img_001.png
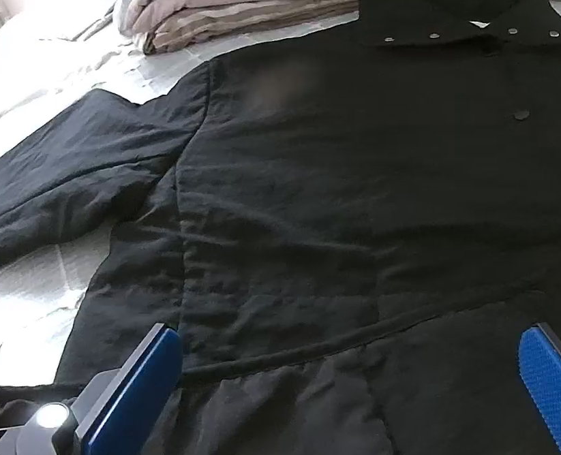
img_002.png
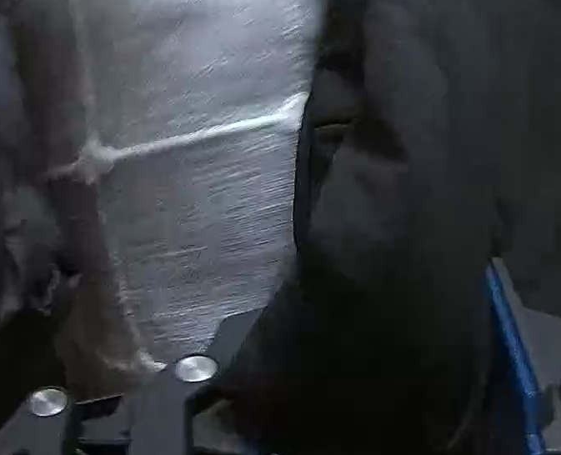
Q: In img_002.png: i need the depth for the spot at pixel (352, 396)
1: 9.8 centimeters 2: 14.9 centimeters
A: 1: 9.8 centimeters
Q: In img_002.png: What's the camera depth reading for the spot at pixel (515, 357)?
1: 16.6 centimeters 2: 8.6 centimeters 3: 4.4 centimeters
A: 2: 8.6 centimeters
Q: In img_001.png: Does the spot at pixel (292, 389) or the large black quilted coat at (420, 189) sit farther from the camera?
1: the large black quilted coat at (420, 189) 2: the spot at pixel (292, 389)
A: 1: the large black quilted coat at (420, 189)
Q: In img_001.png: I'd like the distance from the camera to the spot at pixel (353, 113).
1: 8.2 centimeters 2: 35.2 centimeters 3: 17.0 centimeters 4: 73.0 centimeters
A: 2: 35.2 centimeters
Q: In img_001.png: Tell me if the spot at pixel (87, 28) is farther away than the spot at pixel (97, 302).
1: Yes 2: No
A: 1: Yes
